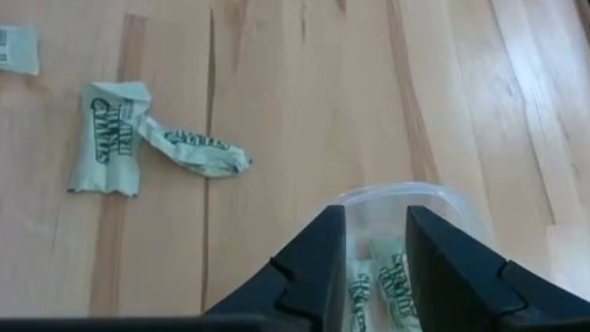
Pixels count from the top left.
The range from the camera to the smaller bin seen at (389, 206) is 24.6 cm.
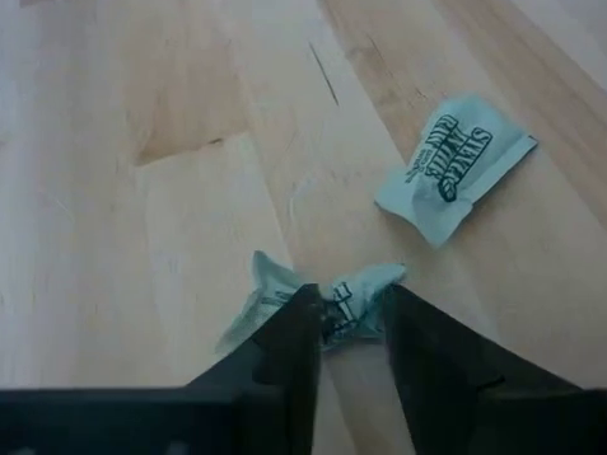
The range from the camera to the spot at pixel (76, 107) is 16.7 cm.
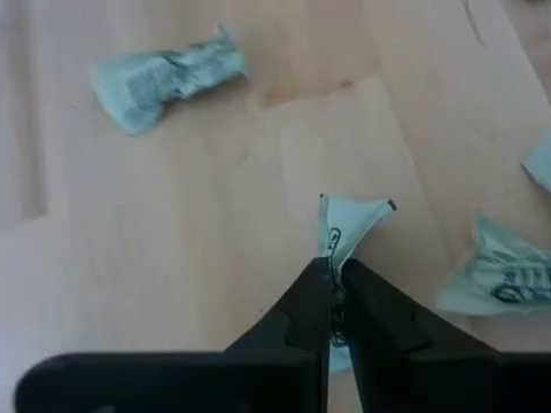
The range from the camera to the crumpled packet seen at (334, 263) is 10.4 cm.
